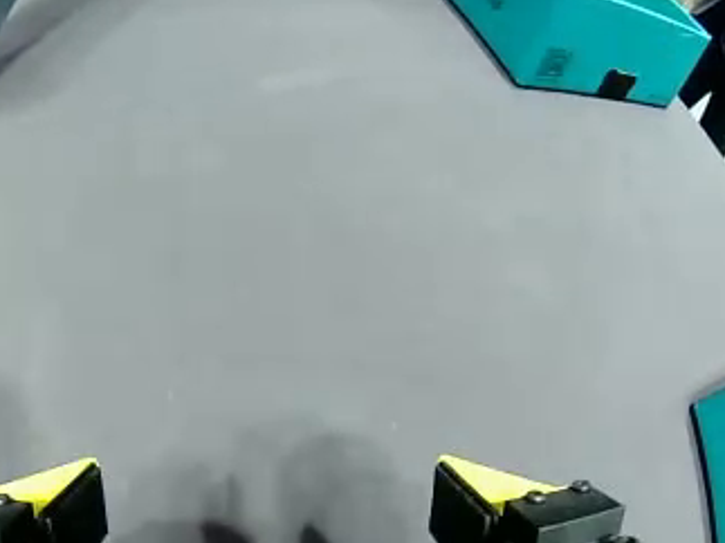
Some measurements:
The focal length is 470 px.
### Tell which is farther away: the surface at (317,279) or the surface at (499,182). Reply in plain English.
Probably the surface at (499,182).

### Could you check if the surface at (182,321) is closer to the camera than 600 mm? Reply YES or NO.
YES

### Given the surface at (661,272) and the surface at (384,514), return the one farther from the camera. Reply in plain English.
The surface at (661,272), I'd say.

### For this image, determine the depth of the surface at (227,176). [millimetres] Reply in plain English.
The surface at (227,176) sits about 354 mm away.

